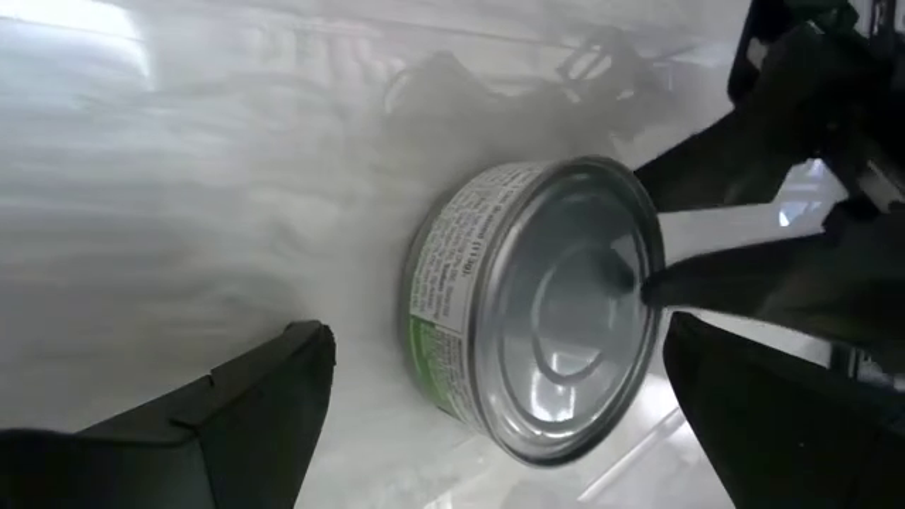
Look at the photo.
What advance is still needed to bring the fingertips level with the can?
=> Estimated 8 mm.
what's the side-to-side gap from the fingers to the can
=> It's 8 mm to the right.
